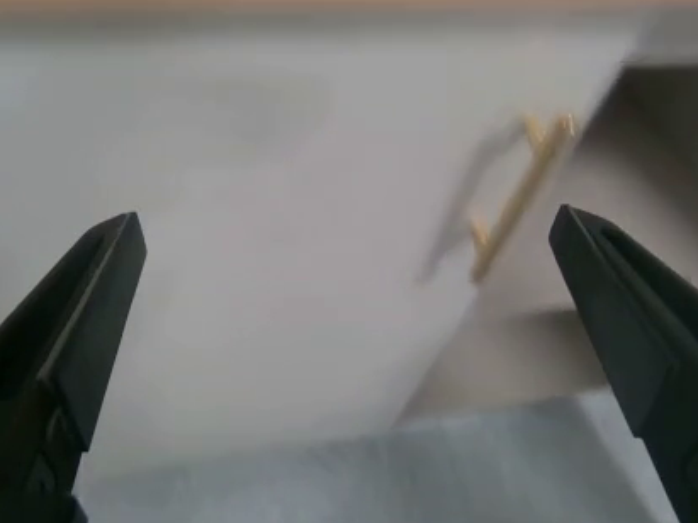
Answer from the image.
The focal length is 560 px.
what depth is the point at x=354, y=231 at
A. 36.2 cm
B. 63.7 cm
A.
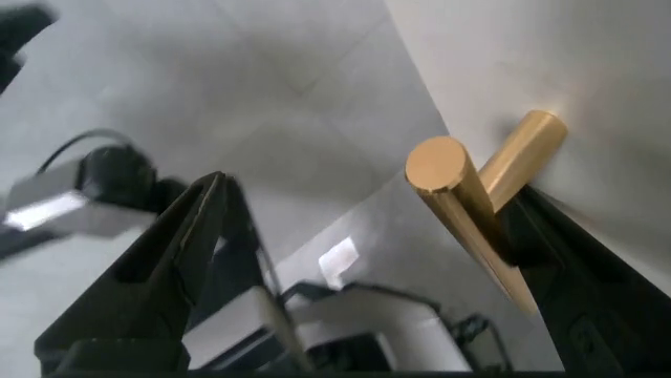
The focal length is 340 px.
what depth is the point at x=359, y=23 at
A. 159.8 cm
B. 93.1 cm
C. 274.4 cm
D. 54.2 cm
D.
